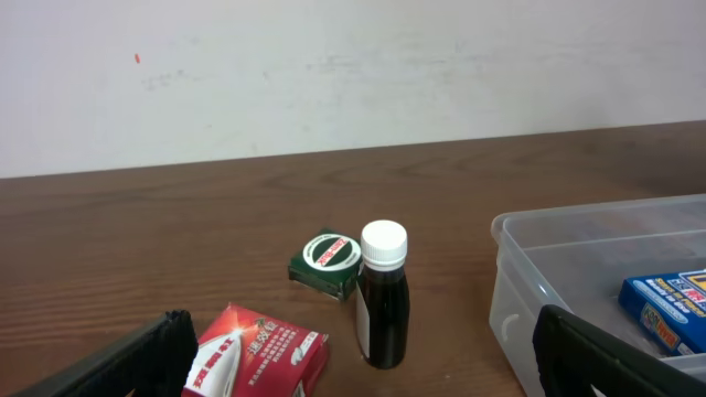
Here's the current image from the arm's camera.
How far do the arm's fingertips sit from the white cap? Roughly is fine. 5 inches.
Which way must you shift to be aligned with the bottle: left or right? Right.
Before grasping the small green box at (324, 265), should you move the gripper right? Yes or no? No.
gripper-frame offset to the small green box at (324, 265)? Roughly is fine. 1 inch to the left, 5 inches down, 8 inches forward.
